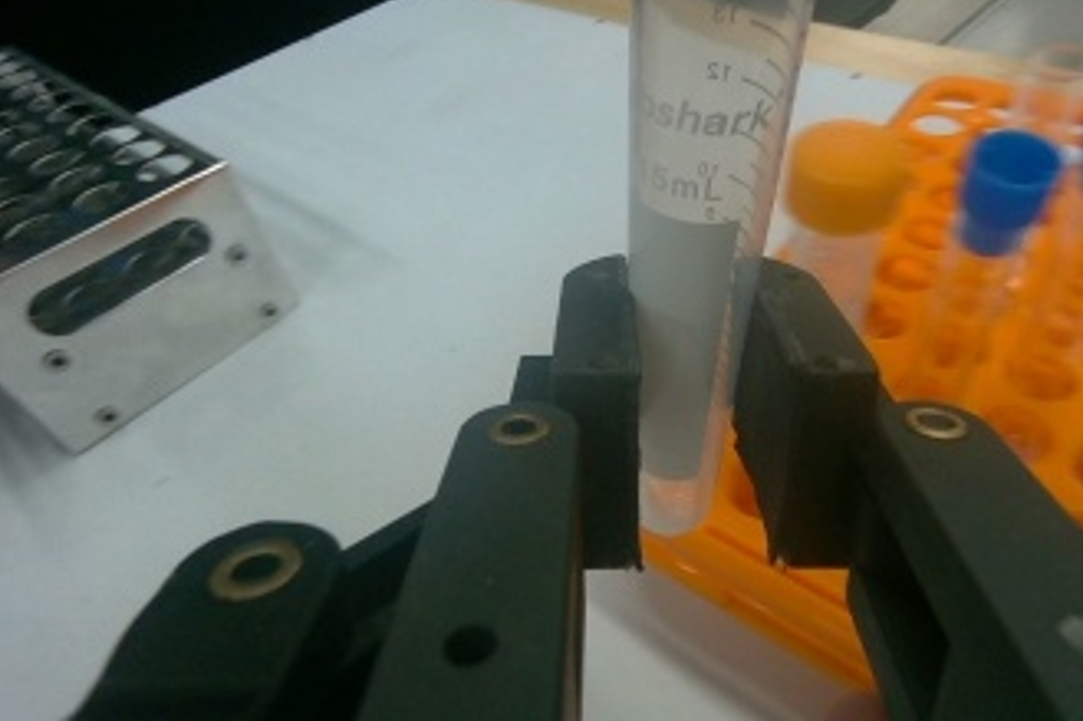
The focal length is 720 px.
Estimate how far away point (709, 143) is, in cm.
6.5
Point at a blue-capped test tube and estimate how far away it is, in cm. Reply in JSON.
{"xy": [1018, 166], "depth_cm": 12.8}
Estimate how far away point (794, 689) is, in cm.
18.4
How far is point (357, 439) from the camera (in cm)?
26.2
